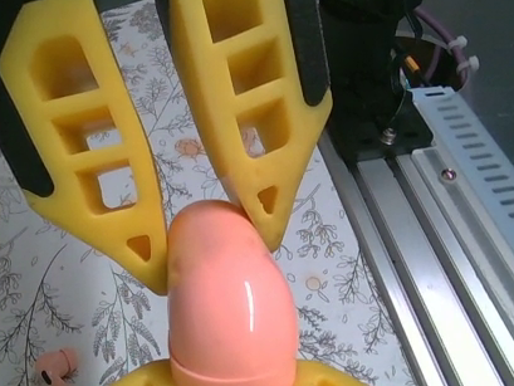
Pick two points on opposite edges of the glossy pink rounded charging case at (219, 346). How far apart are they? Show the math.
Physical size ≈ 2.0 cm
Edges: (170, 347), (297, 345)
Size in the image = √((297 - 170)² + (347 - 345)²) = 127 px
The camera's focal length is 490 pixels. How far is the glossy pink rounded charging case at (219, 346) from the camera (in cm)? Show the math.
Depth = focal length × physical size / size in the image = 490 × 2.0 / 127 = 7.7 cm
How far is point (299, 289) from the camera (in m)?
0.294
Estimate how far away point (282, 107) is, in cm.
10.0
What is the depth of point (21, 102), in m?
0.087
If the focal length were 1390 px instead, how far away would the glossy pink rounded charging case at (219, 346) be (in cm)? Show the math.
Depth = focal length × physical size / size in the image = 1390 × 2.0 / 127 = 21.9 cm
